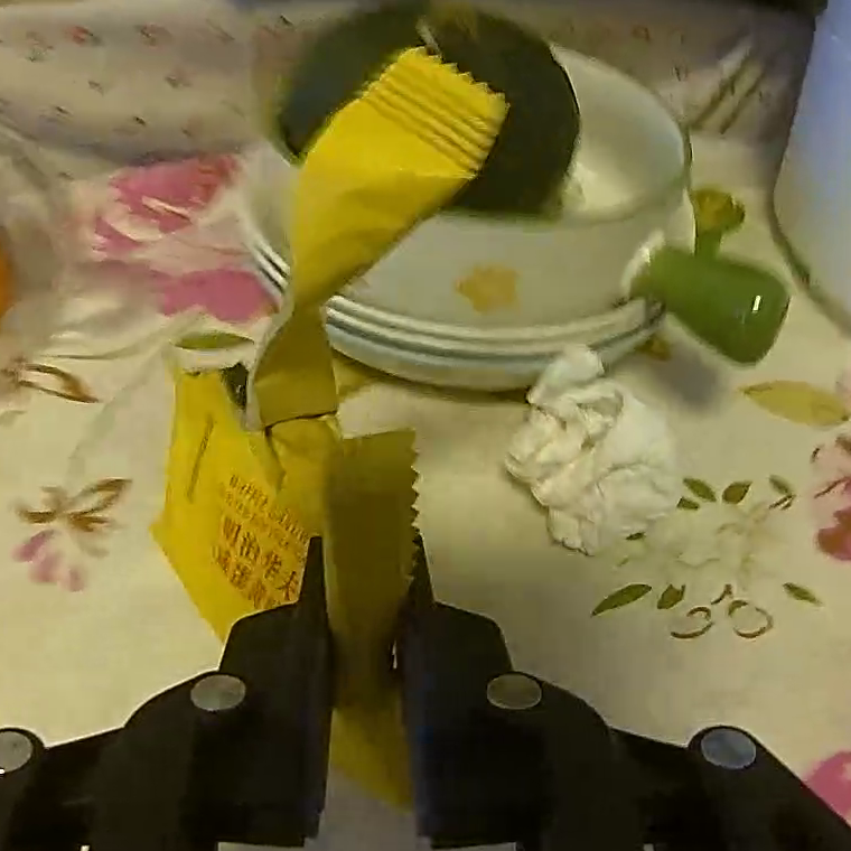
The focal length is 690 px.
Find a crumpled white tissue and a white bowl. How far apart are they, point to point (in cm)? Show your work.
Crumpled white tissue: pixel (592, 458), depth: about 18.4 cm
White bowl: pixel (615, 211), depth: about 18.5 cm
Offset across the image: about 7.1 cm
Depth offset = 18.5 - 18.4 = 0.1 cm
Total distance = sqrt(offset across the image^2 + depth offset^2) = sqrt(7.1^2 + 0.1^2) = 7.1 cm
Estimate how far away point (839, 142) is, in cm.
23.9
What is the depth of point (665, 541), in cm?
19.7
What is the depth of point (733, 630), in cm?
17.4
